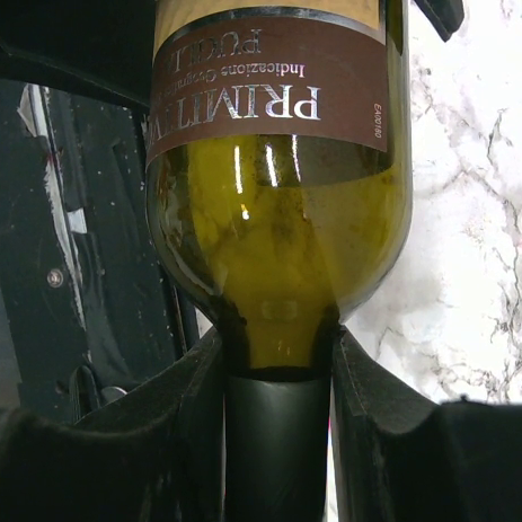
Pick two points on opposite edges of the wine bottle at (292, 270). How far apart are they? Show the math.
Real size: about 5.6 cm
Endpoints: (168, 270), (388, 270)
Apparent size = 388 - 168 = 220 px
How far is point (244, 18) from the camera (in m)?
0.093
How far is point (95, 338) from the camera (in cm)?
30.1
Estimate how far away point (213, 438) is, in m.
0.106
